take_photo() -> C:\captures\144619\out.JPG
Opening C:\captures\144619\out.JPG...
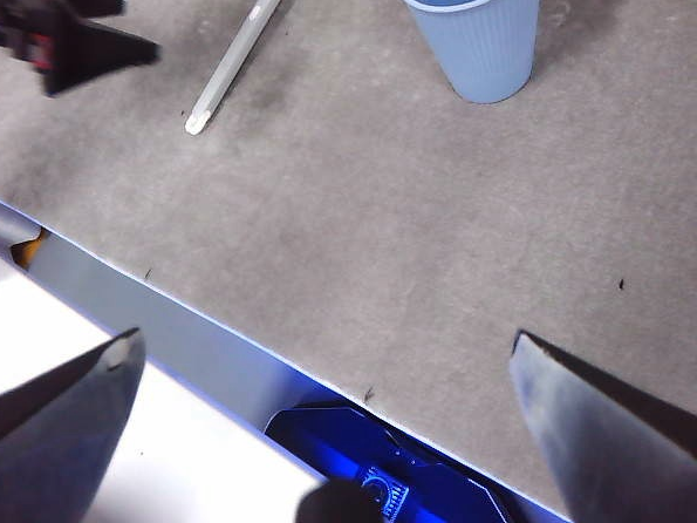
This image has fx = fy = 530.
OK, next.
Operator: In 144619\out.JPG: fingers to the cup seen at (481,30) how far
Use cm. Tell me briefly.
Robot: Close to 23.2 cm.
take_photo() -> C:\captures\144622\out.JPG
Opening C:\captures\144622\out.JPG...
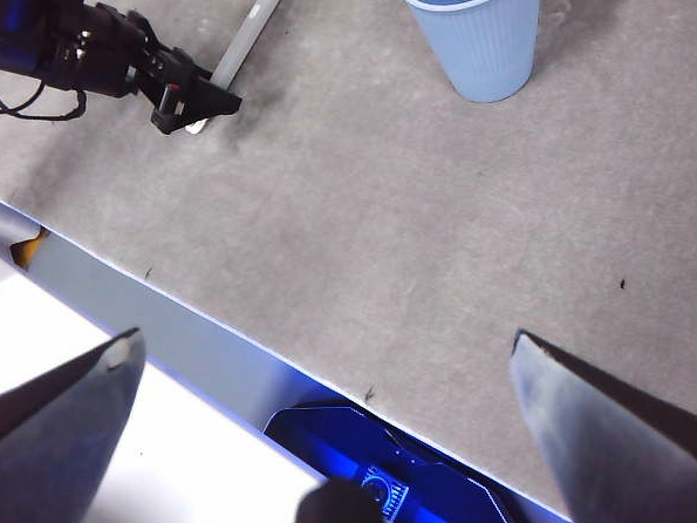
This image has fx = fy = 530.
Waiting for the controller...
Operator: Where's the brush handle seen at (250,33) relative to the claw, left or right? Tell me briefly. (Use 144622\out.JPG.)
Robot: Left, as far as I can tell.
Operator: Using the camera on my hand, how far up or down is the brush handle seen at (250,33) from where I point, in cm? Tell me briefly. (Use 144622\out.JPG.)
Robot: Just 7.3 cm up.
